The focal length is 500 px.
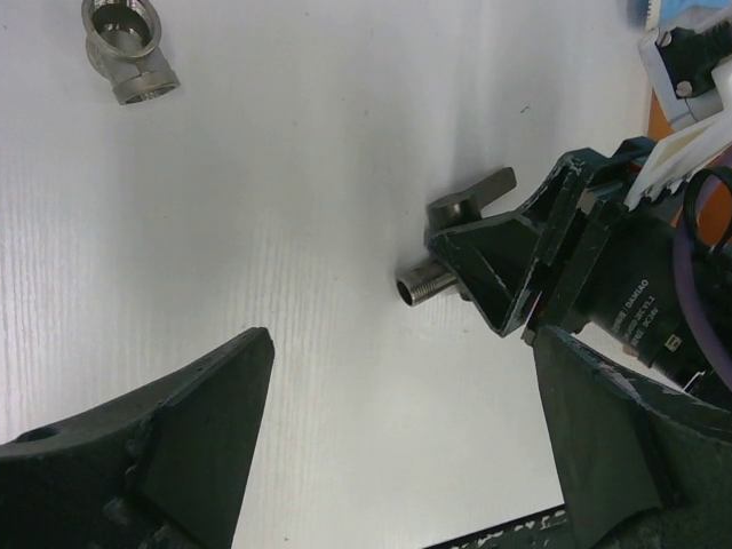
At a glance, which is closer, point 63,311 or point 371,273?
point 63,311

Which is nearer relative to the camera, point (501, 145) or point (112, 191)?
point (112, 191)

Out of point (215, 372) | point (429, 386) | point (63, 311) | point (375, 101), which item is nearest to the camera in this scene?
point (215, 372)

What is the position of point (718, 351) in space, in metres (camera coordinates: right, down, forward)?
(0.127, 0.028, 0.165)

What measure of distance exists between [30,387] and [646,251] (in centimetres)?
27.2

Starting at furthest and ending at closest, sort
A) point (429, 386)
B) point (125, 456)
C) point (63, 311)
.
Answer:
1. point (429, 386)
2. point (63, 311)
3. point (125, 456)

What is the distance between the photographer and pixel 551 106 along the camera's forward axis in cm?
34.6

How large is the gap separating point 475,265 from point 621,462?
0.187m

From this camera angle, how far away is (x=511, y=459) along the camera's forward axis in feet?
1.187

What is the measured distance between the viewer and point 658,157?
179mm

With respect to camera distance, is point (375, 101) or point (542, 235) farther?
point (375, 101)

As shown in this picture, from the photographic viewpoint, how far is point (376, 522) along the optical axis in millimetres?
314

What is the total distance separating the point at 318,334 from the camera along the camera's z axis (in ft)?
0.932

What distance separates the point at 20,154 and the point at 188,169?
6.5 centimetres

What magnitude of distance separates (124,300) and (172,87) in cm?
9.9

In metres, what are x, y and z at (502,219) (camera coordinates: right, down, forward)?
(0.068, -0.027, 0.239)

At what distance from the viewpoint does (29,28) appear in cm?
21.5

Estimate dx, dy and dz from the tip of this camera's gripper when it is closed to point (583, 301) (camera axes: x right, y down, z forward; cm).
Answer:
(8.7, -0.7, 6.7)

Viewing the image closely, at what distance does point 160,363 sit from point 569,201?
0.204m

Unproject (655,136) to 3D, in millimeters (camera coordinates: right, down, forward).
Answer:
(242, -115, 391)

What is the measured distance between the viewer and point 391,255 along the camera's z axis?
300mm

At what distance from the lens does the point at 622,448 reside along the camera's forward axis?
8.5cm

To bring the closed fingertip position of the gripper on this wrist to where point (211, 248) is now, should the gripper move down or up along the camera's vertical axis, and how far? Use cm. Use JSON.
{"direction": "up", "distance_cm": 3.2}

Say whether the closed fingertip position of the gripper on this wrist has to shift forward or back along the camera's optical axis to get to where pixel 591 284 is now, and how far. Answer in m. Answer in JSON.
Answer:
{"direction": "forward", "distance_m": 0.060}

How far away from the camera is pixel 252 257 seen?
264mm

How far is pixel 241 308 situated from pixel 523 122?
0.225 metres

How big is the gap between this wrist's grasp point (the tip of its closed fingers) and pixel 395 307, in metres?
0.156
